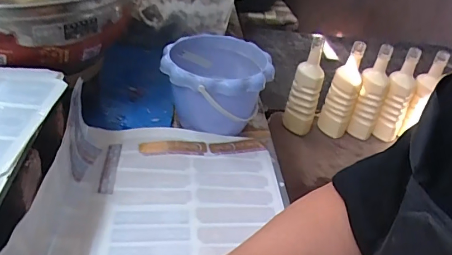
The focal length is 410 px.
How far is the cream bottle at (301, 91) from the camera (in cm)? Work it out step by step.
Edges: (321, 35), (293, 133)
Real size ≈ 27.7 cm
Size in the image = sqrt((321 - 293)^2 + (133 - 35)^2) = 102 px
Distance = focal length * real size / size in the image = 410 * 27.7 / 102 = 111.3 cm
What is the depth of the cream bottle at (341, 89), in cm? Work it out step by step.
Edges: (362, 41), (327, 135)
Real size ≈ 27.8 cm
Size in the image = sqrt((362 - 327)^2 + (135 - 41)^2) = 100 px
Distance = focal length * real size / size in the image = 410 * 27.8 / 100 = 114.0 cm
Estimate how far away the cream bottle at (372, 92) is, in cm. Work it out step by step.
Edges: (385, 43), (359, 139)
Real size ≈ 27.6 cm
Size in the image = sqrt((385 - 359)^2 + (139 - 43)^2) = 99 px
Distance = focal length * real size / size in the image = 410 * 27.6 / 99 = 114.3 cm
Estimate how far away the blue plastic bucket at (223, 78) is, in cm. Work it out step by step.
Edges: (160, 71), (275, 71)
Real size ≈ 16.9 cm
Size in the image = 275 - 160 = 115 px
Distance = focal length * real size / size in the image = 410 * 16.9 / 115 = 60.3 cm
